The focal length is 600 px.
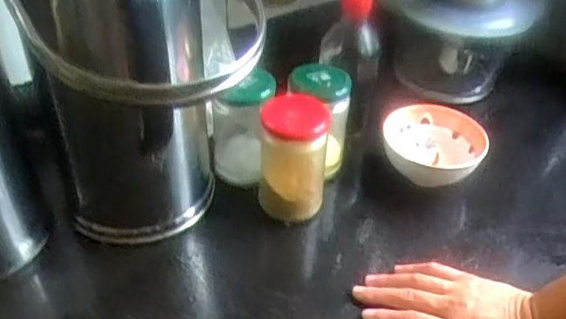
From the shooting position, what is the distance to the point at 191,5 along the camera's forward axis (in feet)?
1.612

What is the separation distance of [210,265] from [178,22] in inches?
9.02

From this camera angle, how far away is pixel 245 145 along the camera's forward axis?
64.5 cm

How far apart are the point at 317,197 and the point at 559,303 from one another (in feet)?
0.806

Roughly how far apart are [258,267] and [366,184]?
0.162 metres

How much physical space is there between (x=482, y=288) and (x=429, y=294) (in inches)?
1.86

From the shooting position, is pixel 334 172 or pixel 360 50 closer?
pixel 334 172

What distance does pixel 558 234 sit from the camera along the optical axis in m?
0.622

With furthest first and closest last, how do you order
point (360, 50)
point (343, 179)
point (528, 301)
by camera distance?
point (360, 50) > point (343, 179) > point (528, 301)

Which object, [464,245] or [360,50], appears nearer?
[464,245]

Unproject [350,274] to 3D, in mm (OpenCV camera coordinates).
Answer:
(65, 110, 570)

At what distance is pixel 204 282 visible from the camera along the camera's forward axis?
1.856ft

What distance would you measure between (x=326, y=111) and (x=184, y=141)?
14.0 cm

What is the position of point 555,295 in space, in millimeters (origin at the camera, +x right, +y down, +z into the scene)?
(228, 113, 499)

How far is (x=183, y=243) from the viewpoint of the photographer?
0.595m

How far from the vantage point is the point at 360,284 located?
1.819ft

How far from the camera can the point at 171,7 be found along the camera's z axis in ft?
1.561

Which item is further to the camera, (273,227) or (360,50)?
(360,50)

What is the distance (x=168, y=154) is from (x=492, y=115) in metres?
0.521

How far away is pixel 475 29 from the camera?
2.650ft

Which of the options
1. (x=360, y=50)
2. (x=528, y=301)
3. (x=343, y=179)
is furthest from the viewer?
(x=360, y=50)

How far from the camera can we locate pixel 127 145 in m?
0.524

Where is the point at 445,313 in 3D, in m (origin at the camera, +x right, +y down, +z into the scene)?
(0.139, 0.131, 0.510)
